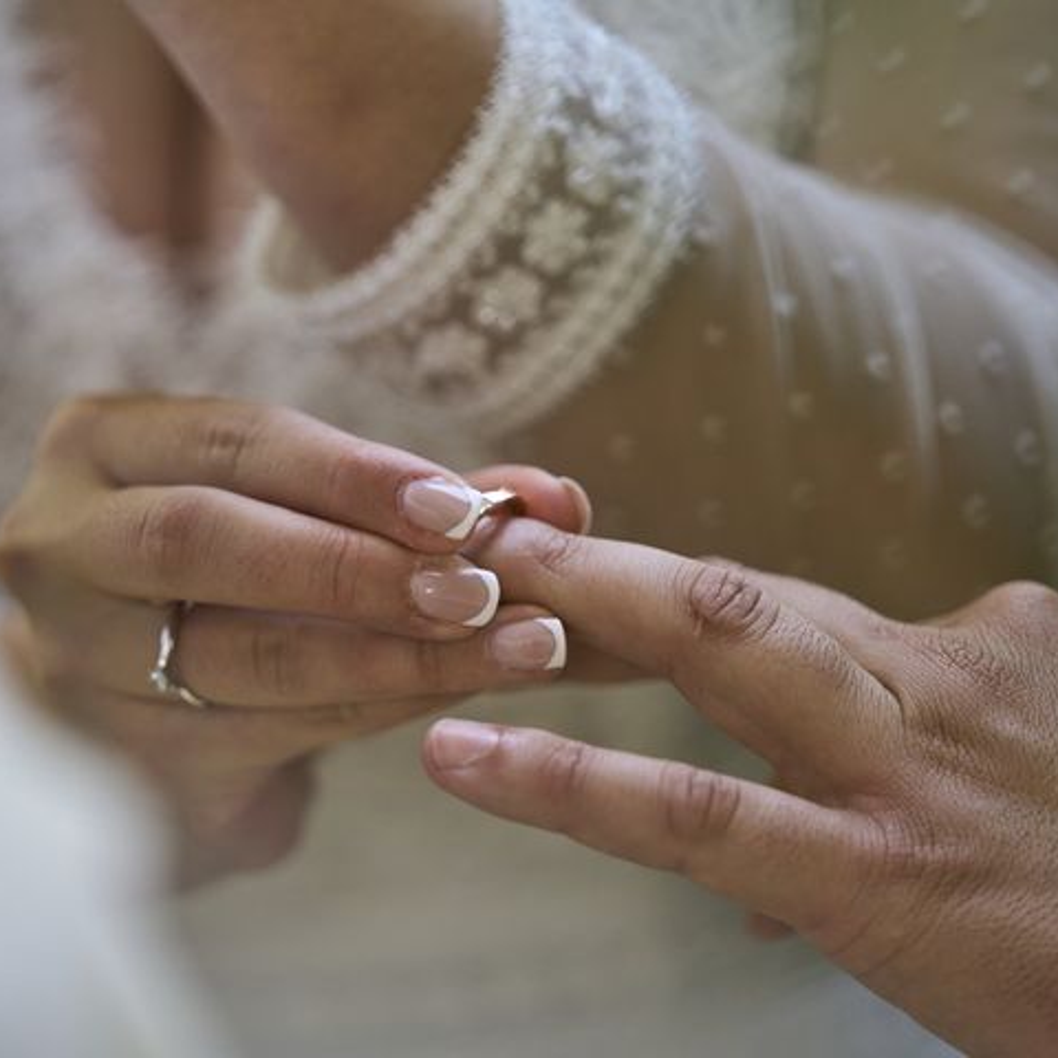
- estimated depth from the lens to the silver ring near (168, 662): 35.0 centimetres.
